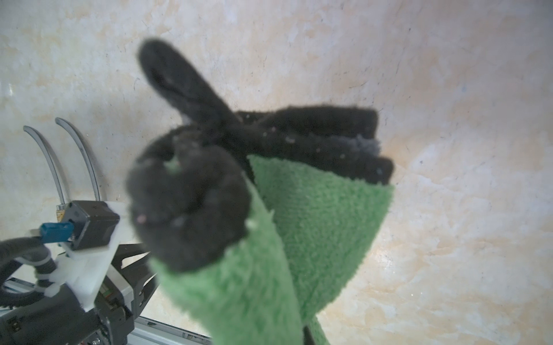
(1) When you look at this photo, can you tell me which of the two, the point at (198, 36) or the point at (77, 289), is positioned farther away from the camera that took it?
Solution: point at (198, 36)
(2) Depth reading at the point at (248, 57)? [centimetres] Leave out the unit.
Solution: 20.1
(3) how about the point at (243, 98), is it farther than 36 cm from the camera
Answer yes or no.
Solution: No.
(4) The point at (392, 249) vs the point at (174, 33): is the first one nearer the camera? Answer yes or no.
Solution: Yes.
